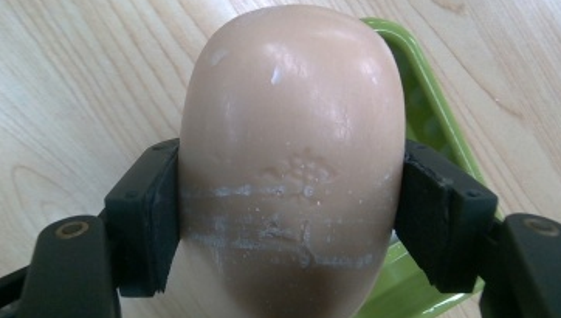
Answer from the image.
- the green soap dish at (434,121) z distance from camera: 5.7 inches
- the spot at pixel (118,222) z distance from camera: 2.6 inches
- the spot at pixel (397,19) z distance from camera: 6.6 inches
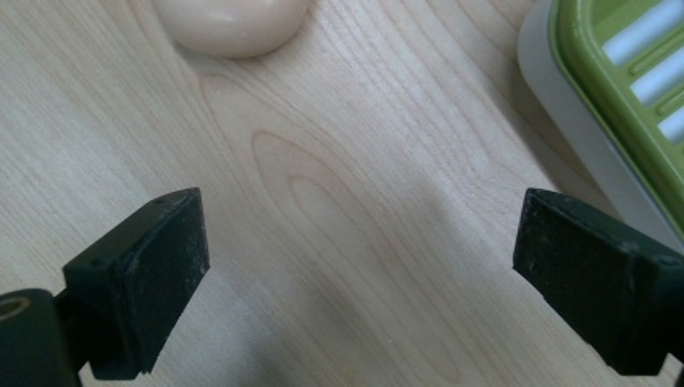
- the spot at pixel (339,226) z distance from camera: 5.3 inches
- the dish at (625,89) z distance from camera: 3.8 inches
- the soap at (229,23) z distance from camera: 4.4 inches
